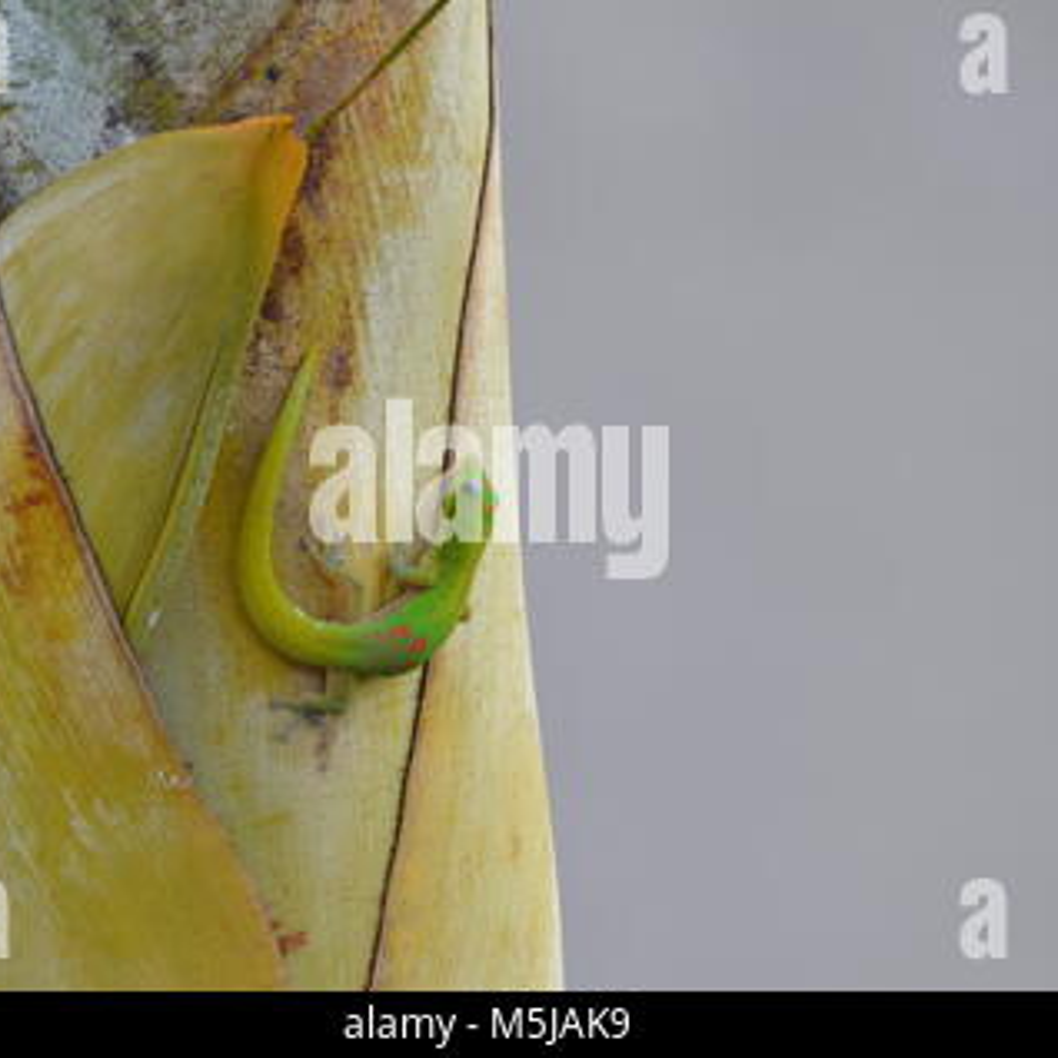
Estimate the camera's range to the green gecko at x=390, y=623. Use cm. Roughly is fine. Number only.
55
